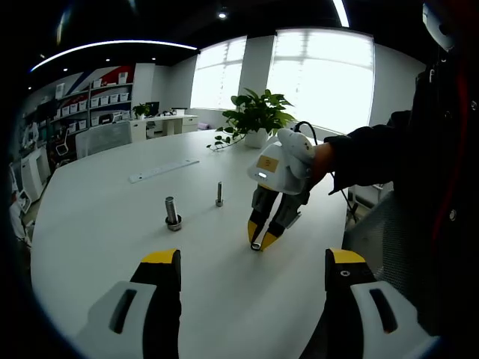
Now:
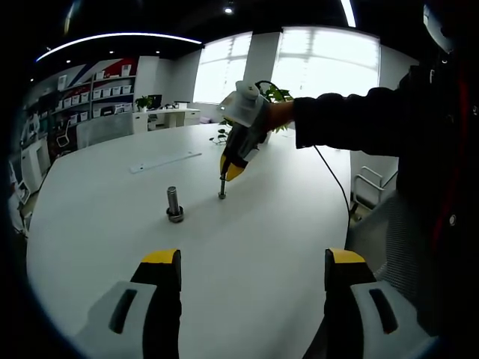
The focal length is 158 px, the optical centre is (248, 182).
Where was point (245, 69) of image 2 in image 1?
[240, 73]
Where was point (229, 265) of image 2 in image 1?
[226, 271]
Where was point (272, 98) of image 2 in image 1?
[267, 102]
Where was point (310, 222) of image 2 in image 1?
[306, 226]
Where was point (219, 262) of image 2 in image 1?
[217, 268]
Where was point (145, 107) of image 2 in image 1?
[143, 114]
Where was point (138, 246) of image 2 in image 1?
[139, 254]
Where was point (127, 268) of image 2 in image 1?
[129, 275]
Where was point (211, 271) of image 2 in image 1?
[209, 277]
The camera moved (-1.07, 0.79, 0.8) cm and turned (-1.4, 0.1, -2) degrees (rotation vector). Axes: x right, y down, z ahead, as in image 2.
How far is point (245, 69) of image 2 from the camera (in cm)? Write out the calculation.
Same point in image 1: (240, 73)
Lens distortion: too large to triangulate
Estimated depth ≈ 232.5 cm
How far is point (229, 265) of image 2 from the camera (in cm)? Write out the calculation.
Same point in image 1: (226, 271)
Lens distortion: too large to triangulate
Estimated depth ≈ 21.3 cm
